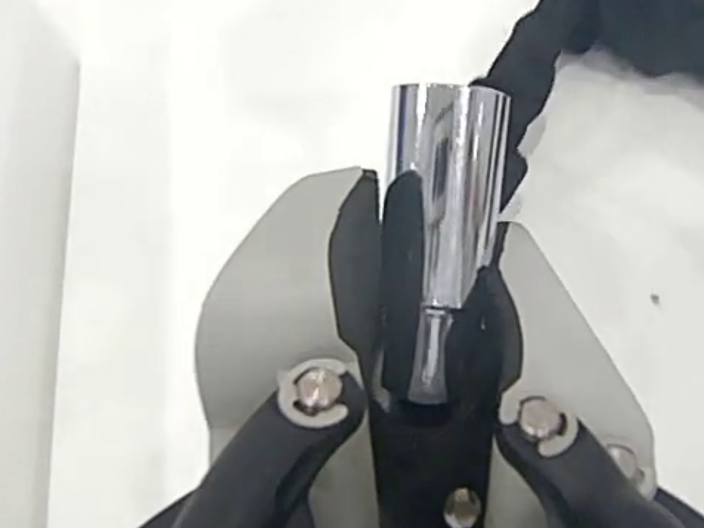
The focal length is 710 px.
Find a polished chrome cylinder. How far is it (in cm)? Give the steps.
Pixel: (449, 132)
Edge pixels: (436, 403), (450, 84)
Apparent span = sqrt((450 - 436)**2 + (403 - 84)**2) = 319 px
Real span ~ 5.2 cm
Distance = focal length * real span / apparent span = 710 * 5.2 / 319 = 11.6 cm
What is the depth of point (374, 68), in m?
0.231
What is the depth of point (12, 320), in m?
0.189
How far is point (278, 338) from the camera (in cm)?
9.6
